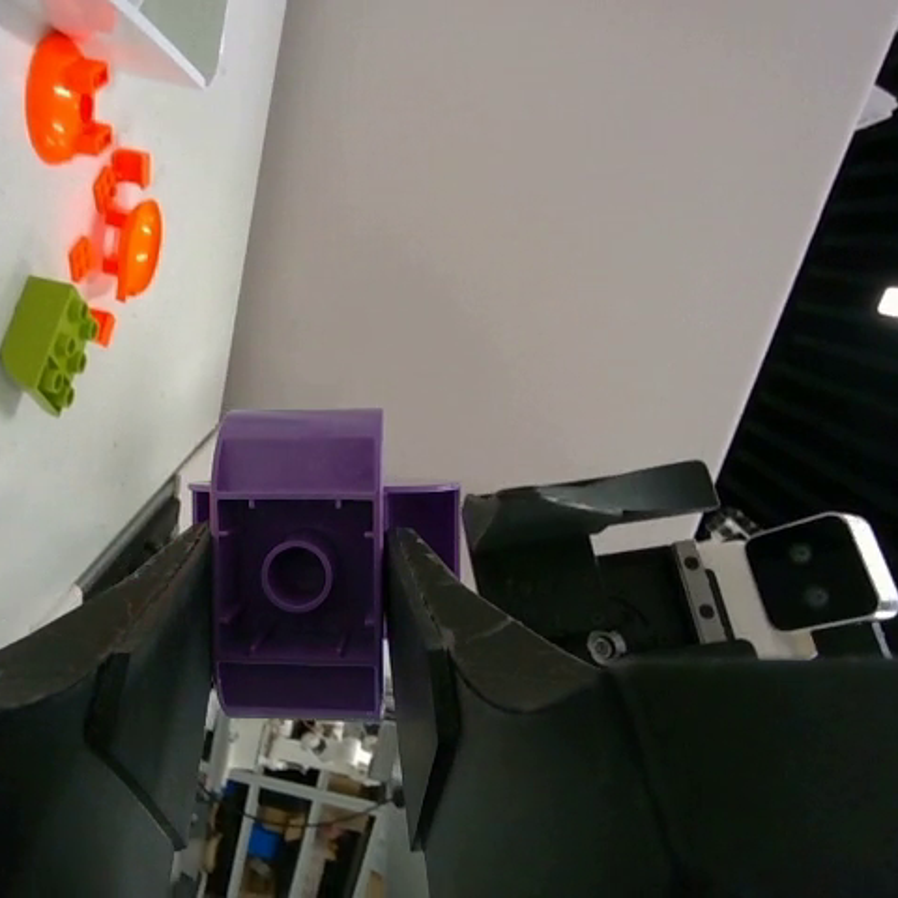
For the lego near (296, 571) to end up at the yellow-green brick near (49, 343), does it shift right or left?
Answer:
left
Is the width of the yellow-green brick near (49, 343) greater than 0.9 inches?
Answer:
Yes
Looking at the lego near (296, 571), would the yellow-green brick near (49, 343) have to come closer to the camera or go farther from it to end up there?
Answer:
closer
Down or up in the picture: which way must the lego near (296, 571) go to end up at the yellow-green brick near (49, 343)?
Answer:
up
